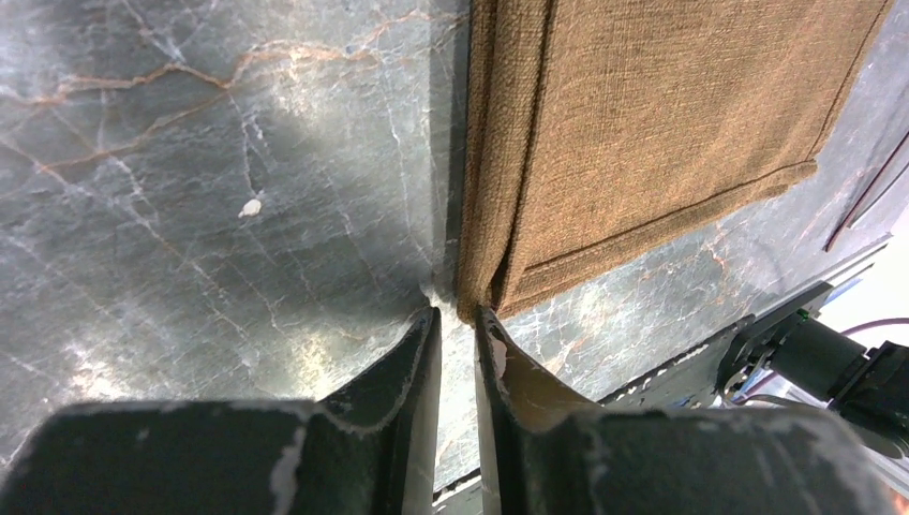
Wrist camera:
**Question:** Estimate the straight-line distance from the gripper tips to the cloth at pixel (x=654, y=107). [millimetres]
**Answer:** 97

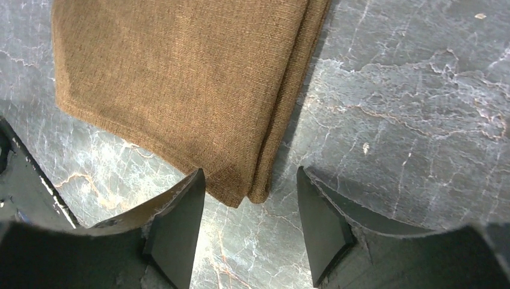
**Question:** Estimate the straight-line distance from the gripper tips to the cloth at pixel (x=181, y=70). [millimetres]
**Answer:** 89

